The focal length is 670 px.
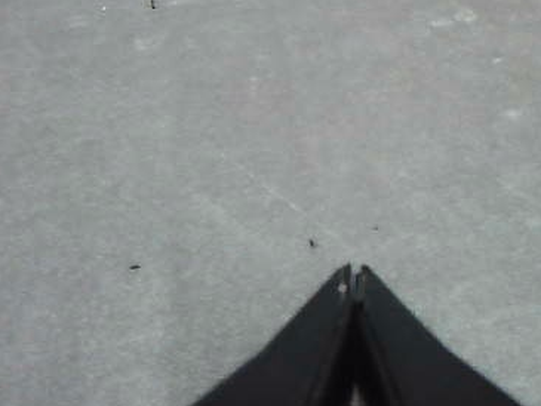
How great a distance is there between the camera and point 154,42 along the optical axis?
428 mm

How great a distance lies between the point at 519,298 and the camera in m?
0.25

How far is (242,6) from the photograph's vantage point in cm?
45.5

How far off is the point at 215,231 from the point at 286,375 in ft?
0.68

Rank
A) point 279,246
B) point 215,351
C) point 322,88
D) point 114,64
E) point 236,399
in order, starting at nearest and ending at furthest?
point 236,399 < point 215,351 < point 279,246 < point 322,88 < point 114,64

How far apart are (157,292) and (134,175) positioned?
0.08 m

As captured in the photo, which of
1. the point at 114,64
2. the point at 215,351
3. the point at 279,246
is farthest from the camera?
the point at 114,64

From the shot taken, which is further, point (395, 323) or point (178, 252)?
point (178, 252)

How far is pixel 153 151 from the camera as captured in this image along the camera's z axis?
34.4 centimetres

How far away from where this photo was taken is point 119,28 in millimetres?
446

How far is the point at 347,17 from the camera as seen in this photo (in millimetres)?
431

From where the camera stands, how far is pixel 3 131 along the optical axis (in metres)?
0.37

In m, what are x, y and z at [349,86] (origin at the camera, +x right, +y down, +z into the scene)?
(0.043, -0.065, 0.370)

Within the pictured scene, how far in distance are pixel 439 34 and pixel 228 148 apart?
6.31 inches

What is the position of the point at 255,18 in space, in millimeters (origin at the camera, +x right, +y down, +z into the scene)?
(-10, -122, 440)

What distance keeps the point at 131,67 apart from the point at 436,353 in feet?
1.14

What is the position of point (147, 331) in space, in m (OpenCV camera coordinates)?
(-0.045, 0.047, 0.262)

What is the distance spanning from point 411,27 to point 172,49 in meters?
0.15

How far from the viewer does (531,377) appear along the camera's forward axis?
22.7 centimetres

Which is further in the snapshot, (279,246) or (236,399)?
(279,246)

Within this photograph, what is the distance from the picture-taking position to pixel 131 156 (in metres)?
0.34

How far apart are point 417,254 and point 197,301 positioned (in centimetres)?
8.9

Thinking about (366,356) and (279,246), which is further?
(279,246)
